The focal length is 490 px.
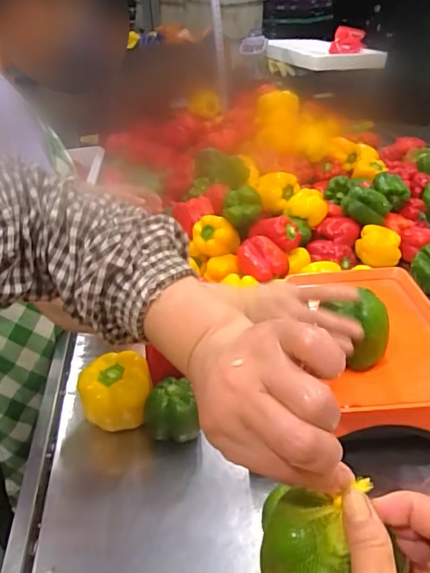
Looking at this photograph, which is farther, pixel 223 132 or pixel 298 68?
pixel 298 68

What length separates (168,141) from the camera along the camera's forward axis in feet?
5.533

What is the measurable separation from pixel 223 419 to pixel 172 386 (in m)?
0.427

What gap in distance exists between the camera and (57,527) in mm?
595

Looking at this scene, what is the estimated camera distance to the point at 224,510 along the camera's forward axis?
1.991 feet

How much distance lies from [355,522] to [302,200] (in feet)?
2.837

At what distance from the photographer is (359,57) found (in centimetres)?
203.0

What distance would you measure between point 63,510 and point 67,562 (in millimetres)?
66

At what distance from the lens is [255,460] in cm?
26.2

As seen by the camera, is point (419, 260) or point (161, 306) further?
point (419, 260)

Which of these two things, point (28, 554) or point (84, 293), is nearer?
point (84, 293)

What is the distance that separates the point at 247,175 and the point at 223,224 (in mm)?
248

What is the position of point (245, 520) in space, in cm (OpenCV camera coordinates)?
(3.4, 26.3, 59.7)

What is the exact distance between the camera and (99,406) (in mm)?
695

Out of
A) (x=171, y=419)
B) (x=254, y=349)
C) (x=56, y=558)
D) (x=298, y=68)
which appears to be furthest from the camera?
(x=298, y=68)

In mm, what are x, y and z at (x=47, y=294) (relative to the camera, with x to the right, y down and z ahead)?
(-133, 5, 389)

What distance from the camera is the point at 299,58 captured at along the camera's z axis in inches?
79.91

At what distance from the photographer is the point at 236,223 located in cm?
98.0

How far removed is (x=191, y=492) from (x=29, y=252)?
15.82 inches

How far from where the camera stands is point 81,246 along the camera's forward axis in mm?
355

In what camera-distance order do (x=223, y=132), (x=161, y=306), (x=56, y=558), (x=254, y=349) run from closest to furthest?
(x=254, y=349) → (x=161, y=306) → (x=56, y=558) → (x=223, y=132)

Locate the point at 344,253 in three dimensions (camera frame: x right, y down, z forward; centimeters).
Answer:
(26.0, -7.1, 99.8)

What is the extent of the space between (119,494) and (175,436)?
3.72 inches
